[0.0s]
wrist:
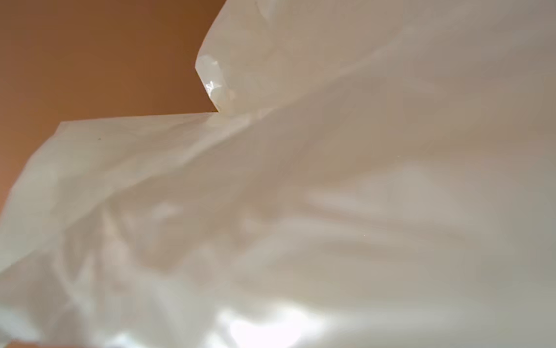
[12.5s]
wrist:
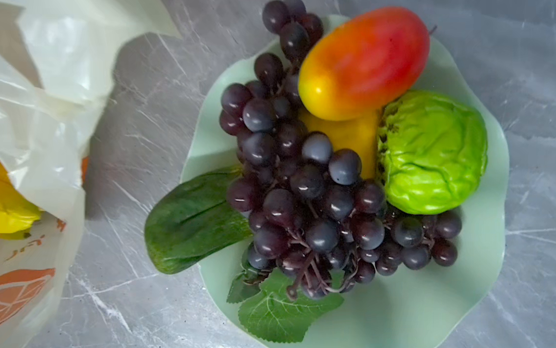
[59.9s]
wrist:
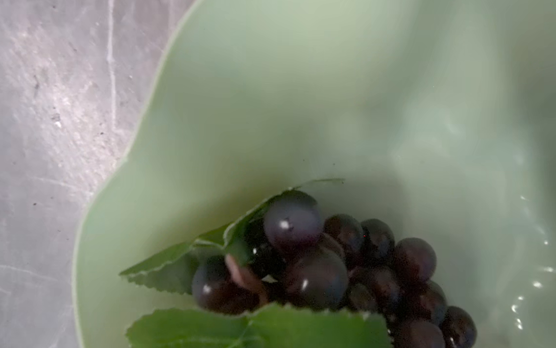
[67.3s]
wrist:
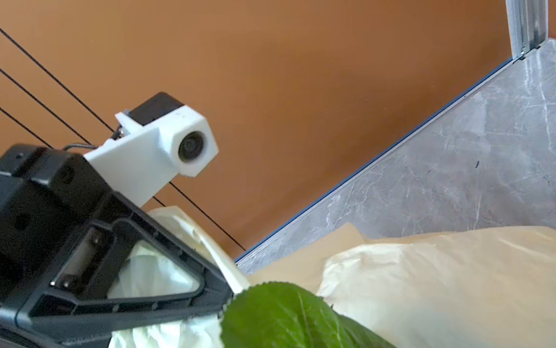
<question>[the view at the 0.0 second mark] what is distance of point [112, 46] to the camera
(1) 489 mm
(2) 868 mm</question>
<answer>(1)</answer>
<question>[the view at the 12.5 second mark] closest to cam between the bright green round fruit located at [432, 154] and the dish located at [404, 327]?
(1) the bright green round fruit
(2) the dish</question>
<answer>(1)</answer>
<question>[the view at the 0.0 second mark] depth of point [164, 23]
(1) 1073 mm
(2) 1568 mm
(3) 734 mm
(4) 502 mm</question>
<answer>(4)</answer>
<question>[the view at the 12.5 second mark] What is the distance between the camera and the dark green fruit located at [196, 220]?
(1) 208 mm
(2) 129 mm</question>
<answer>(1)</answer>
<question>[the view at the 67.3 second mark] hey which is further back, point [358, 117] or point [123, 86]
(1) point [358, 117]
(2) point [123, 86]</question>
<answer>(1)</answer>
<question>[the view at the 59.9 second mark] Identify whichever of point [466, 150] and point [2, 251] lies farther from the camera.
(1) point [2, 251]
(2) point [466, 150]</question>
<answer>(1)</answer>
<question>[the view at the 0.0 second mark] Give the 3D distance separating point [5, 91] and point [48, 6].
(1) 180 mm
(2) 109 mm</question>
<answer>(2)</answer>
